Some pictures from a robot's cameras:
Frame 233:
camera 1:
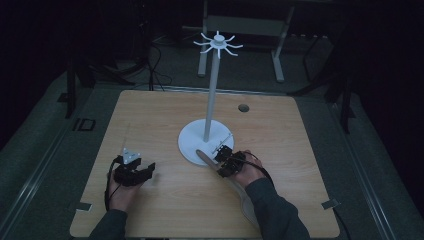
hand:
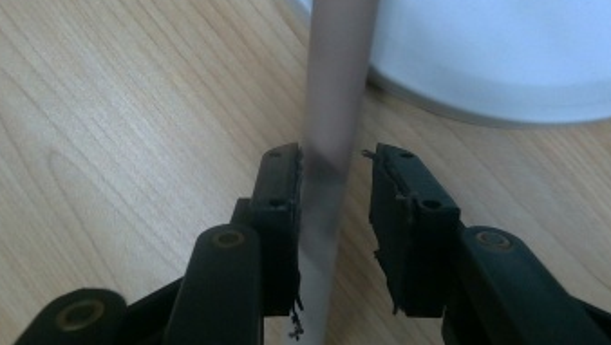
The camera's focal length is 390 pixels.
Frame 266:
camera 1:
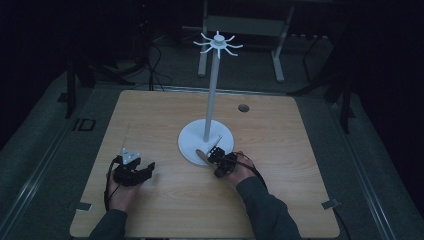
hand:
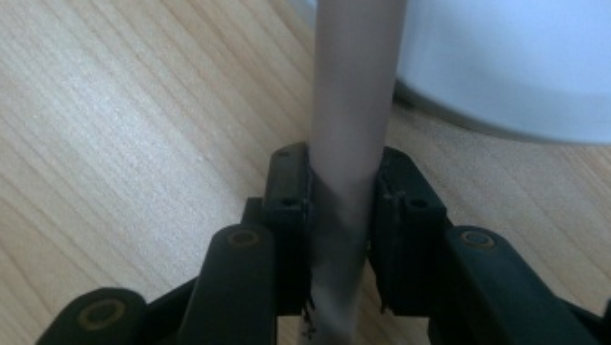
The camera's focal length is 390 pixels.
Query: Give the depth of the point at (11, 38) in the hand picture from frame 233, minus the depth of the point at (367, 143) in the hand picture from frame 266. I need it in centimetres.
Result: 6.1 centimetres
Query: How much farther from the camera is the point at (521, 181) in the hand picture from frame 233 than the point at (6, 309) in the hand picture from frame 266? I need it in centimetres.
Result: 3.2 centimetres
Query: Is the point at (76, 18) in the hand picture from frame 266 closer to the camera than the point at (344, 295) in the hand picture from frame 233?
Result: yes
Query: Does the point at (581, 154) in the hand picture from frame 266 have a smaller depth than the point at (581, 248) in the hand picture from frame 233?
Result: yes
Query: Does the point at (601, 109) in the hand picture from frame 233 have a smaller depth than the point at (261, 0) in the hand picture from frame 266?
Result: no
